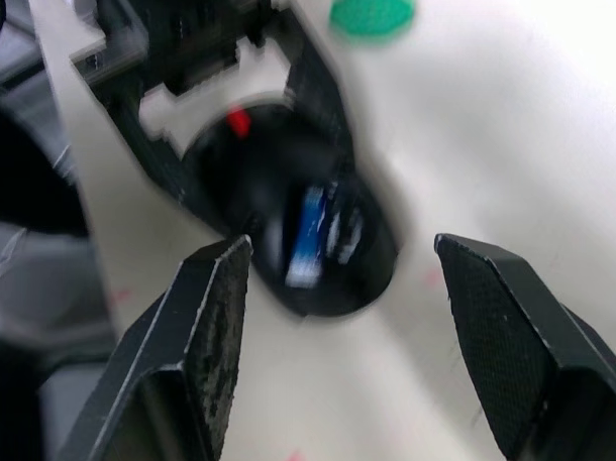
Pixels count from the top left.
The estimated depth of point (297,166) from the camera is 5.9 inches.
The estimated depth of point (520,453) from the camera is 2.6 inches.
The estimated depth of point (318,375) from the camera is 5.8 inches.
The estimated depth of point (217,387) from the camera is 2.7 inches.
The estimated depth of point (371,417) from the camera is 5.4 inches.
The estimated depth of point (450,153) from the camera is 6.8 inches.
